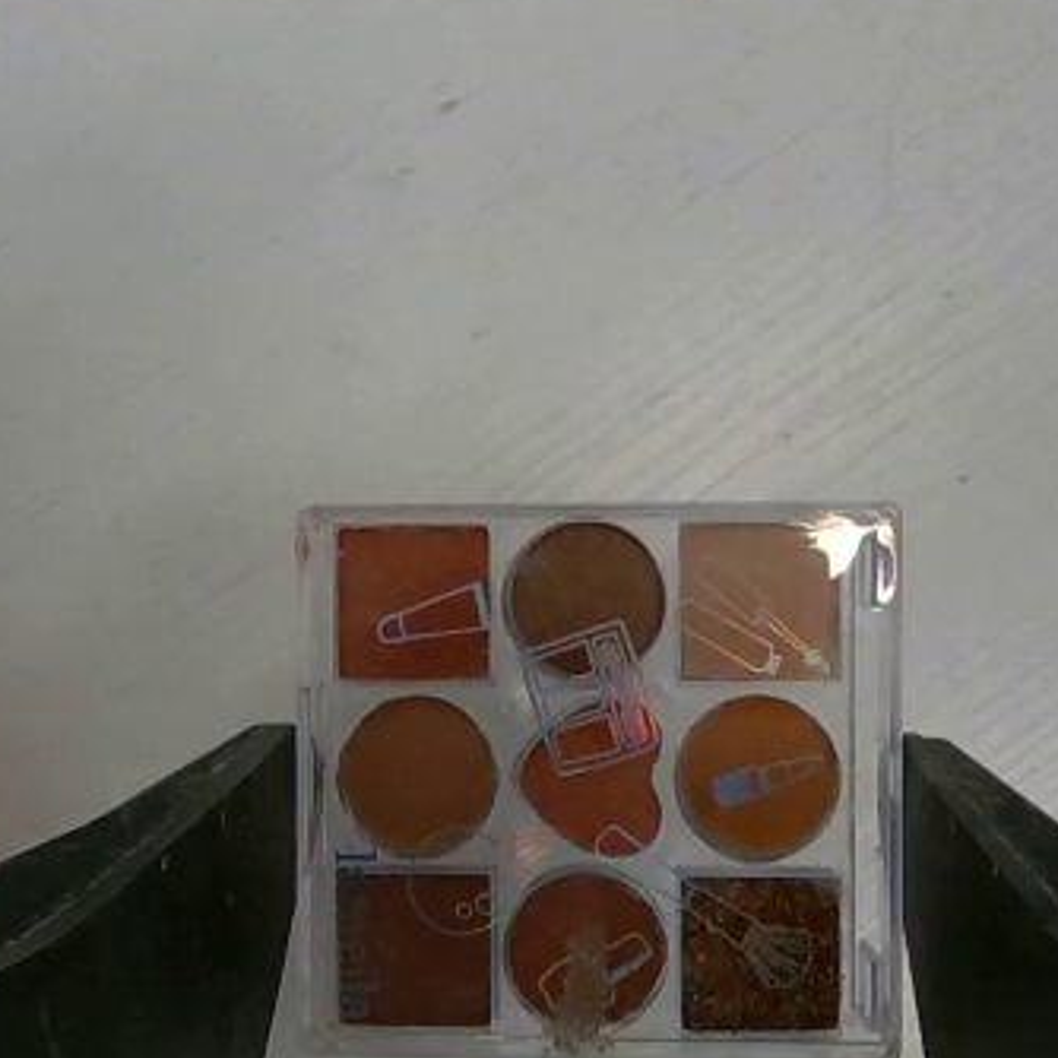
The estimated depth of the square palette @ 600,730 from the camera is 13.2 centimeters.
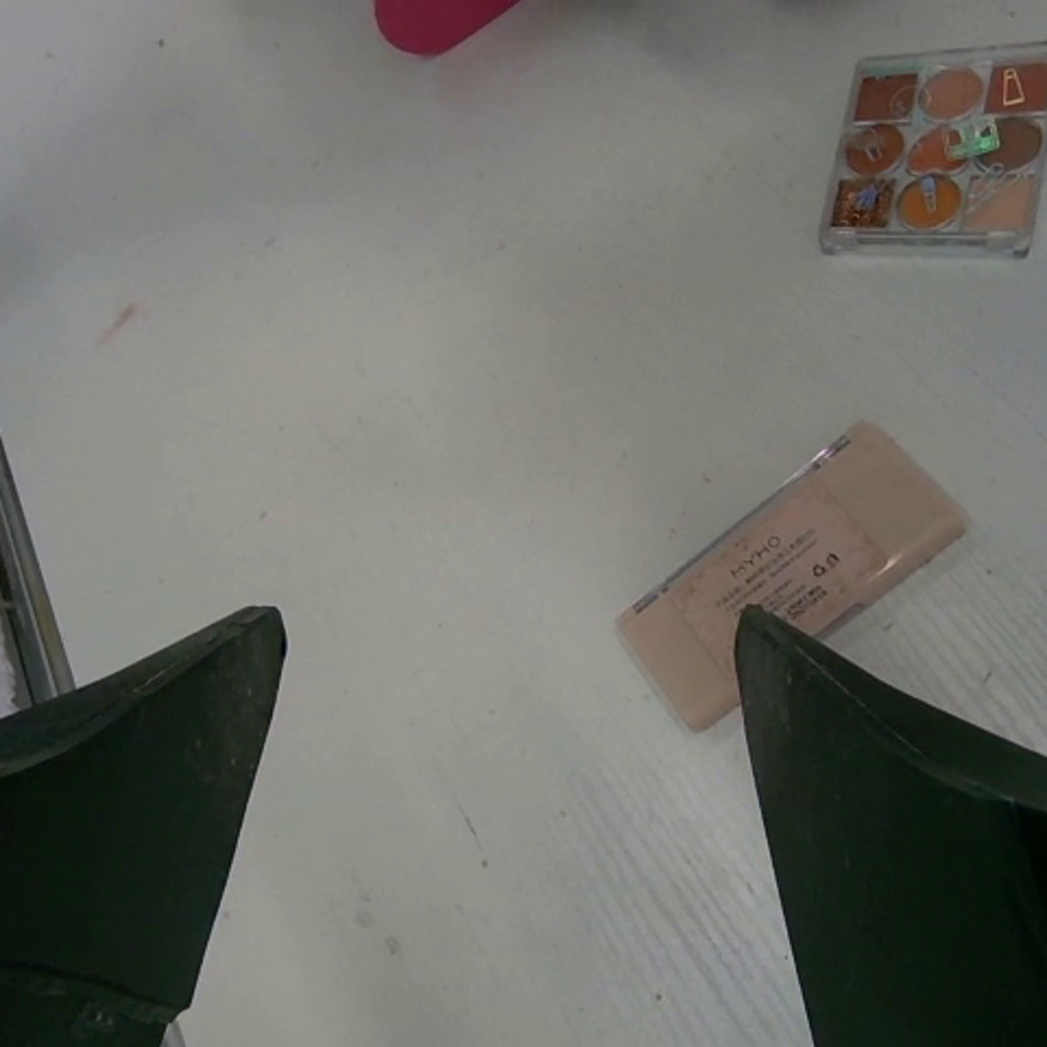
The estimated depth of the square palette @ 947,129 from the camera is 28.4 centimeters.
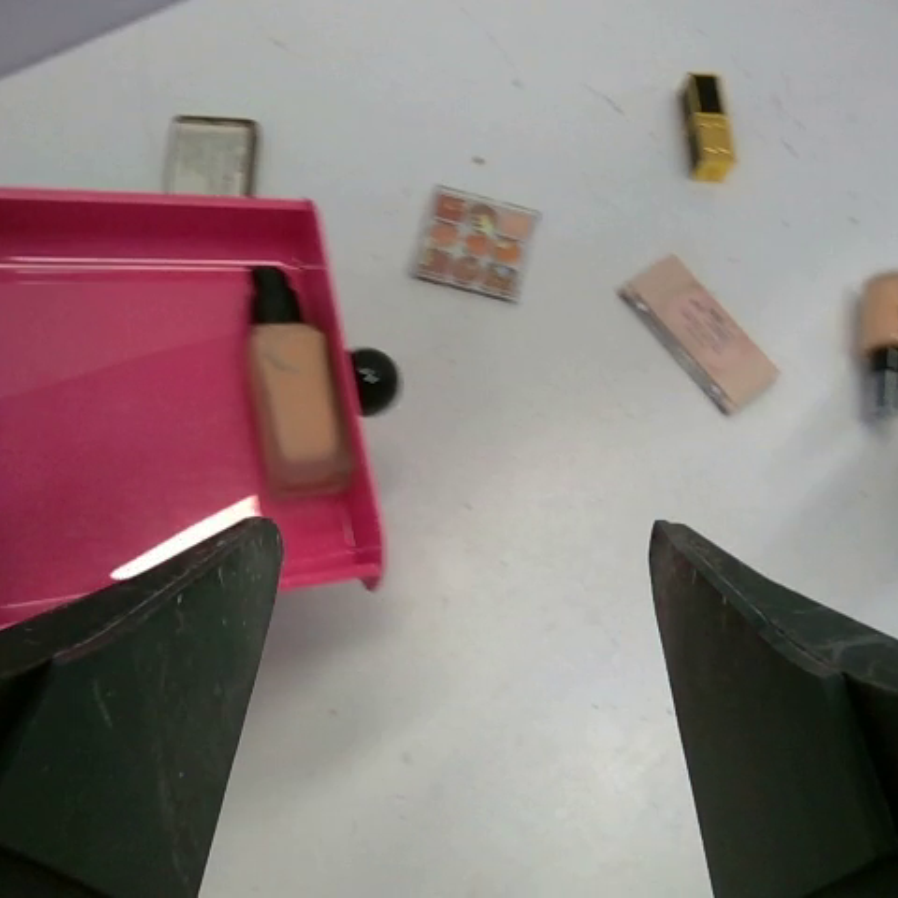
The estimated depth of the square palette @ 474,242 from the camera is 46.9 centimeters.
